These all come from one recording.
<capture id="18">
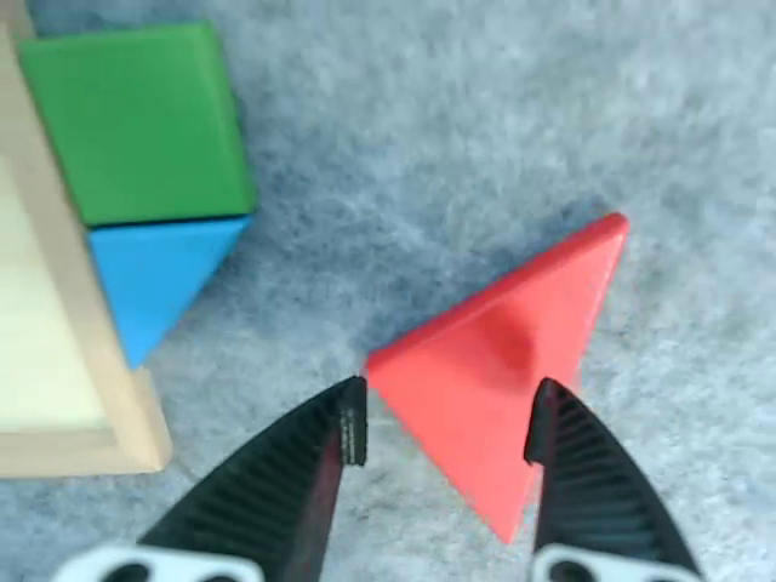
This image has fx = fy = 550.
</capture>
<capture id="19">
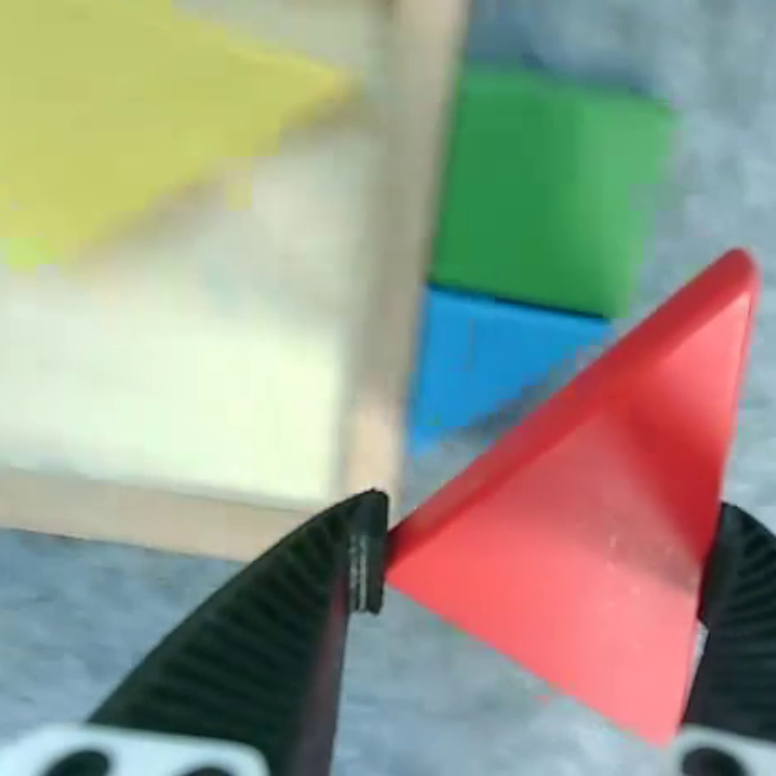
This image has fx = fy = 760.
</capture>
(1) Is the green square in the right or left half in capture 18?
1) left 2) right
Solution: 1)
